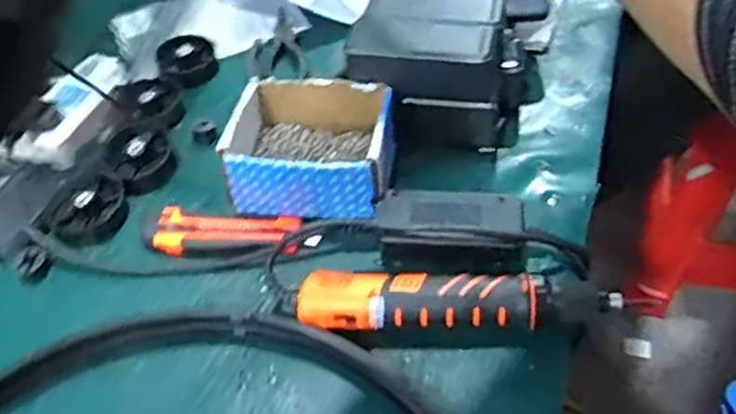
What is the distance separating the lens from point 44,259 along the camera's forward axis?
0.628m

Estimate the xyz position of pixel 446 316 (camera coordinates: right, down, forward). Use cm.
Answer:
(5.8, 8.1, 54.7)

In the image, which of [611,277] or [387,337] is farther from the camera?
[611,277]

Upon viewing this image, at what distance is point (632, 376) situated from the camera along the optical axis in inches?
50.62

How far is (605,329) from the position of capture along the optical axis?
4.323 feet

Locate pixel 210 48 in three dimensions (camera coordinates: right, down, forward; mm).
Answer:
(-173, -174, 806)

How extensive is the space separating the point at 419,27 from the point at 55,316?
400 mm

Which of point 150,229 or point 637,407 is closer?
point 150,229

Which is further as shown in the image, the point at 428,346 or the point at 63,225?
the point at 63,225

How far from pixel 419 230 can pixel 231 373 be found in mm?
183

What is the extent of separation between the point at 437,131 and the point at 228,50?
0.912 ft

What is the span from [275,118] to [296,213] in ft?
0.355

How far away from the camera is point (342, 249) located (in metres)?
0.630

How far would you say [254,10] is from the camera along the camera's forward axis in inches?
34.34

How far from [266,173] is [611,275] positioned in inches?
34.95

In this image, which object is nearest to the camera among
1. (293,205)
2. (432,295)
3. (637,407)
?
(432,295)

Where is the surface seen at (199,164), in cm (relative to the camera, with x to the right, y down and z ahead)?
(-15.7, -3.9, 68.7)

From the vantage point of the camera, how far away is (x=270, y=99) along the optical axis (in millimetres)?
681

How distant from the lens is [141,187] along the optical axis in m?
0.682

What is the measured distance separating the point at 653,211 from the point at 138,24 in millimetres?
964

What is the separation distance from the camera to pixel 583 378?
1260 mm

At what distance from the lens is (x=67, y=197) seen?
2.201 feet

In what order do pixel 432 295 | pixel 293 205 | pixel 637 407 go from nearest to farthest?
pixel 432 295 < pixel 293 205 < pixel 637 407
